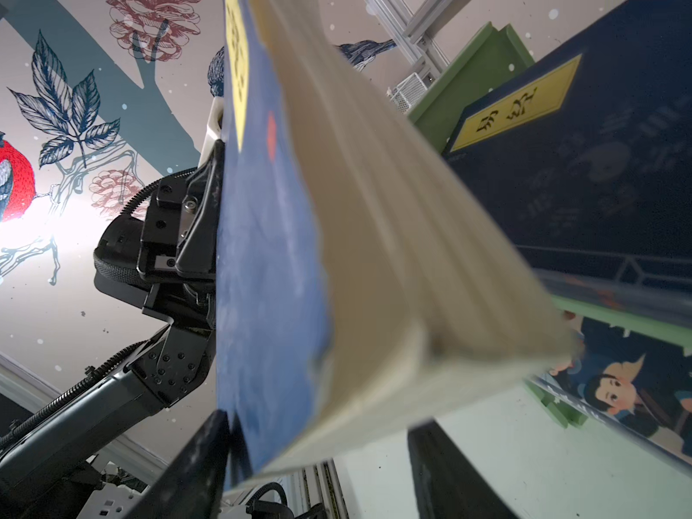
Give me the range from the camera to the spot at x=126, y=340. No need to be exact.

0.58 m

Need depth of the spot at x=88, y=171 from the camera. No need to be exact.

0.52 m

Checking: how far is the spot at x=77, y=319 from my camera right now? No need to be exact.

0.55 m

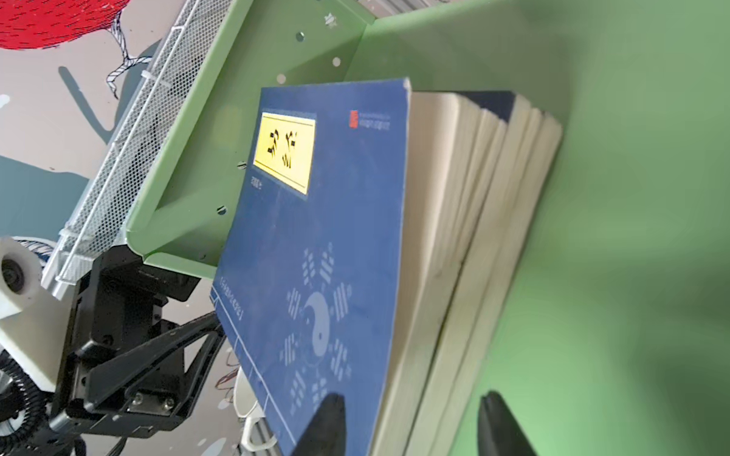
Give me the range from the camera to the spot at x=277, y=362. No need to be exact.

0.17 m

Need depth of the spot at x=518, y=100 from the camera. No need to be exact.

0.12 m

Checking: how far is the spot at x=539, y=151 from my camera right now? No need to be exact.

0.13 m

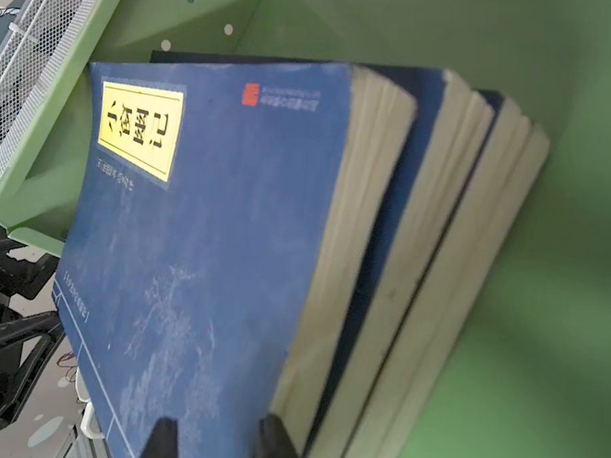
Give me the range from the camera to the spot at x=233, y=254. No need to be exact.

0.12 m

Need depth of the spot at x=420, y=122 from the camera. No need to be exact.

0.10 m

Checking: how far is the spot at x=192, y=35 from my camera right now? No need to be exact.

0.25 m

